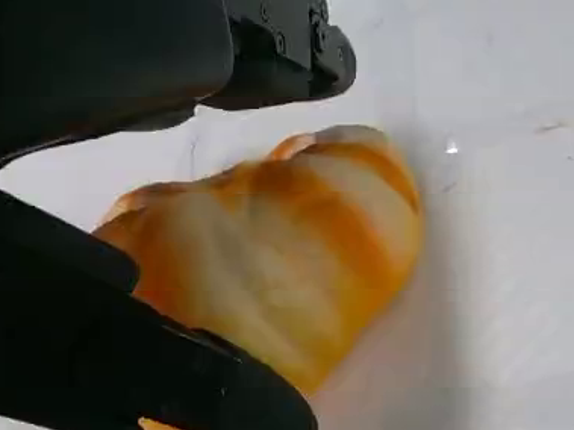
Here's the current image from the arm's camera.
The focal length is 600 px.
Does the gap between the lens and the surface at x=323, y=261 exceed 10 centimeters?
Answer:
yes
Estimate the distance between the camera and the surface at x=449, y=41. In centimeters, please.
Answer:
25.2 centimeters
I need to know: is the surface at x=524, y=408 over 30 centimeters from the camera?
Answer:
no
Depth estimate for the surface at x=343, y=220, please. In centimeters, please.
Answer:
15.1 centimeters
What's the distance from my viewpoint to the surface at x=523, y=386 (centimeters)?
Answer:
14.0 centimeters
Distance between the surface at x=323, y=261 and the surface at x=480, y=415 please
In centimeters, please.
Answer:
5.1 centimeters
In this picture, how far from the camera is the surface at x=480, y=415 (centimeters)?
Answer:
13.8 centimeters
